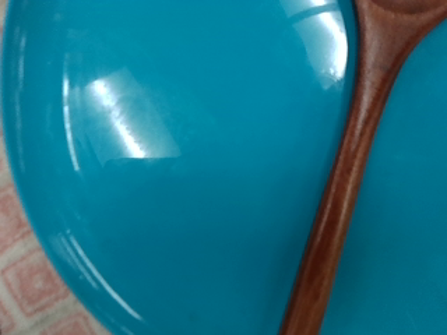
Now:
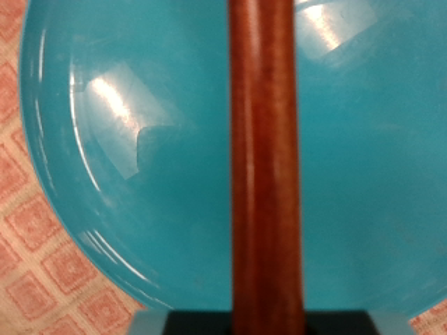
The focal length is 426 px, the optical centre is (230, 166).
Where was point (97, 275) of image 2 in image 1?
[68, 295]
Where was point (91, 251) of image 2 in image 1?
[65, 265]
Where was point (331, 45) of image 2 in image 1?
moved
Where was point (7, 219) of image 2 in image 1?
out of view
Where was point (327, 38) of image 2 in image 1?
moved
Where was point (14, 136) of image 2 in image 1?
out of view
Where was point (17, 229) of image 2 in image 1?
out of view
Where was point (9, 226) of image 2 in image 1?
out of view
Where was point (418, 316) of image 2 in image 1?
out of view
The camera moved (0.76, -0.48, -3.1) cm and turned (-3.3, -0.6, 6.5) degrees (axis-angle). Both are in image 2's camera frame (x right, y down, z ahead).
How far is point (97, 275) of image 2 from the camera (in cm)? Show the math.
Same point in image 1: (68, 295)
Lens distortion: small
With the camera's turn undone = (68, 295) rotated by (3.3, 0.6, -6.5) degrees = (90, 285)
Disparity in y = 285 - 275 = 10 px
Pixels from centre = 285 - 166 = 119 px
Depth = (focal length × move down - pixels from centre × move ahead) / disparity = (426 × (-0.48) - 119 × (-3.1)) / 10 = (-204.48 - (-368.9)) / 10 = 164.42 / 10 = 16.4 cm
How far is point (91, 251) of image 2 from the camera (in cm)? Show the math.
Same point in image 1: (65, 265)
Lens distortion: small
With the camera's turn undone = (65, 265) rotated by (3.3, 0.6, -6.5) degrees = (83, 257)
Disparity in x = 83 - 91 = -8 px, too small to triangulate
Estimated depth ≈ 15.4 cm
